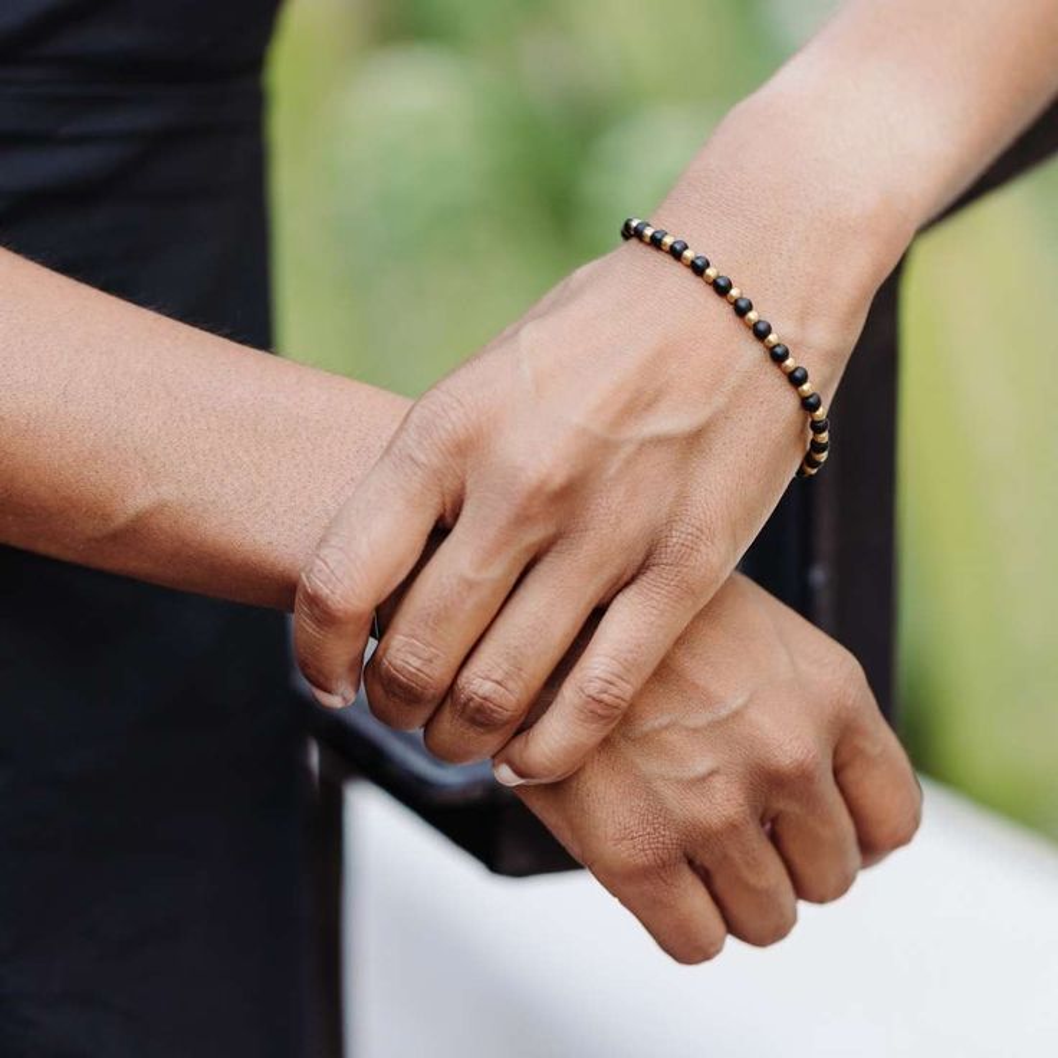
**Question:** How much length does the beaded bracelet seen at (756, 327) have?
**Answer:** 2.6 inches

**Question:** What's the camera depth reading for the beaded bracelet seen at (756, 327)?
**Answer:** 21.4 inches

